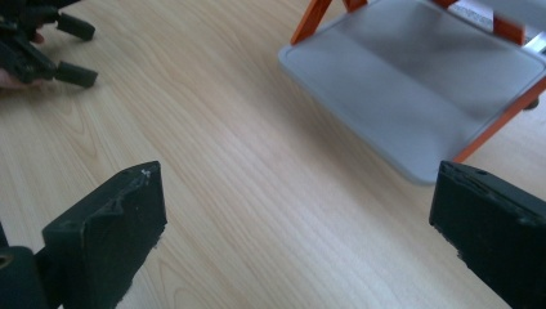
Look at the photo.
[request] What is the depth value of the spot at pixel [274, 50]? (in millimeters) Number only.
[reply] 378
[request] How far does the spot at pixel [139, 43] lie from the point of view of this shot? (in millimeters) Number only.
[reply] 395
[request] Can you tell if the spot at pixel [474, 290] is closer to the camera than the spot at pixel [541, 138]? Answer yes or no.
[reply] Yes.
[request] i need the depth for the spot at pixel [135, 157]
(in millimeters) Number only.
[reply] 303
